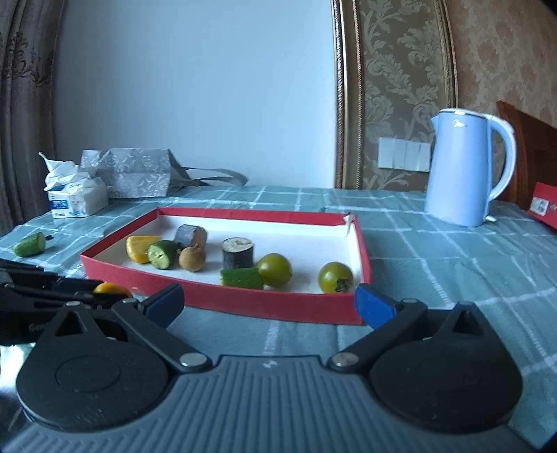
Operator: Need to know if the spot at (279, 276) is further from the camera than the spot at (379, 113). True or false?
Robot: False
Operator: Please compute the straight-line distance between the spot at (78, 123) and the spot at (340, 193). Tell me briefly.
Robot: It's about 43.3 in.
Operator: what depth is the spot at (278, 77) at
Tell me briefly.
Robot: Estimated at 28.1 in.
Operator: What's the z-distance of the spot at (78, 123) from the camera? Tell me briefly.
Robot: About 33.6 in from the camera.
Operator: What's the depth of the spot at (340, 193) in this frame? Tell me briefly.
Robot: The depth is 25.2 in.
